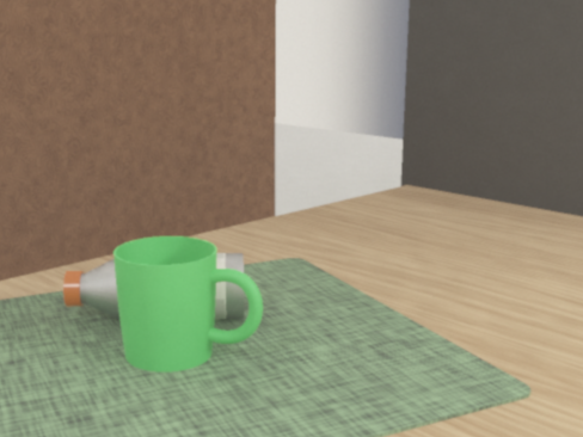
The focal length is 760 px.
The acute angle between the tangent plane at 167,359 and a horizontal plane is 85 deg.
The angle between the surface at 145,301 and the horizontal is 87 deg.
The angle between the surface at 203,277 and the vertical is 2 deg.
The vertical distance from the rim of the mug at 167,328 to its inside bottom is 7.6 cm.
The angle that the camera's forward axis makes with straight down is 76 deg.
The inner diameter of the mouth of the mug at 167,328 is 7.3 cm.
